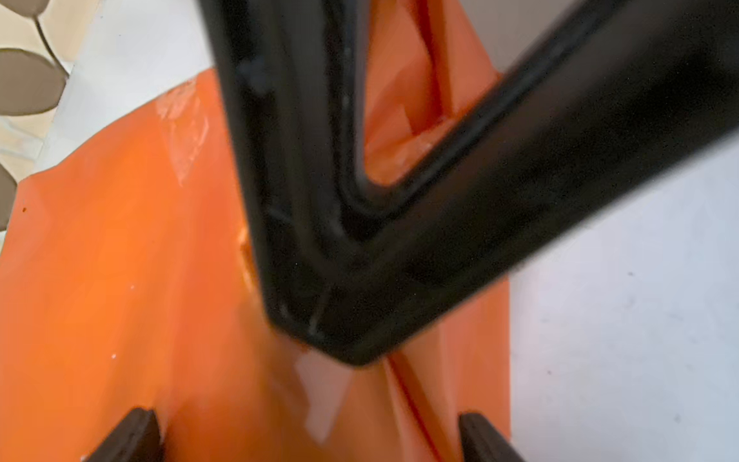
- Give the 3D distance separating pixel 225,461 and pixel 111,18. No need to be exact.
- Straight line: 45 centimetres.
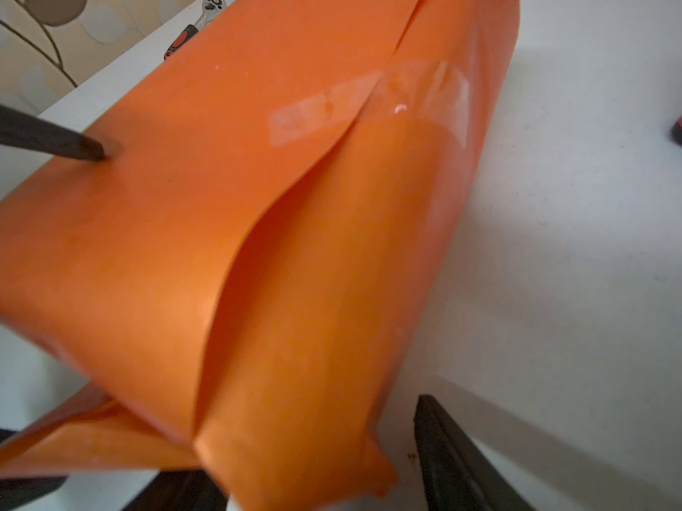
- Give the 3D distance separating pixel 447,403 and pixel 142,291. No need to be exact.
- Straight line: 10 centimetres.
